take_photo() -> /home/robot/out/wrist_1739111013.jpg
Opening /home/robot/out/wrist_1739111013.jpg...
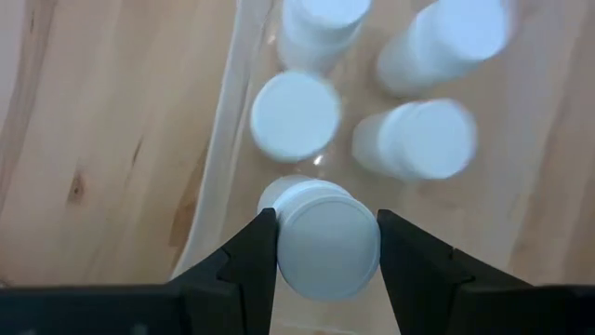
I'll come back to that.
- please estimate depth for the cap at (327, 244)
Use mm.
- around 101 millimeters
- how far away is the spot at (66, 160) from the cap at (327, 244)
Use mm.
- around 179 millimeters
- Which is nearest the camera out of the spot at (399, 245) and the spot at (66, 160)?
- the spot at (399, 245)
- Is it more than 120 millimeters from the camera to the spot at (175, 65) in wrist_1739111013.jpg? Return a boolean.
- true
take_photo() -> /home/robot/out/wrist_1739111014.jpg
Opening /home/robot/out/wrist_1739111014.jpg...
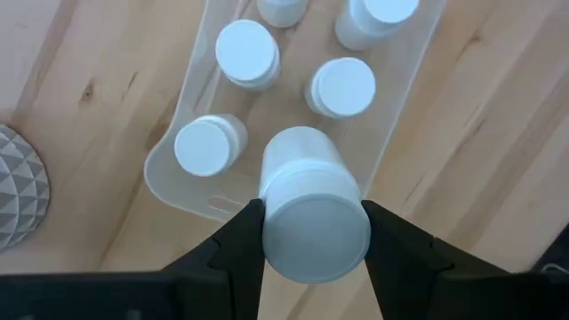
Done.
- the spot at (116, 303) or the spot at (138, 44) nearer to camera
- the spot at (116, 303)
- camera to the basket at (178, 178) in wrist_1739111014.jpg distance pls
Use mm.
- around 261 millimeters
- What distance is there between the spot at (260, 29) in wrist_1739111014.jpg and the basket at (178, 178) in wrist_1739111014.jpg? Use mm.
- around 155 millimeters
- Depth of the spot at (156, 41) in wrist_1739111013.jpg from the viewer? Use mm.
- around 190 millimeters
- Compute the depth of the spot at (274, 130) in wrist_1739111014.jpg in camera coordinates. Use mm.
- around 256 millimeters
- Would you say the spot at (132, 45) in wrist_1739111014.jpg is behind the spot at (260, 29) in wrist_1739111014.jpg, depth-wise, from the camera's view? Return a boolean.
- true
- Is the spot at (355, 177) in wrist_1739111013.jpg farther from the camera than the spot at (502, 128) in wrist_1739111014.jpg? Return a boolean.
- false
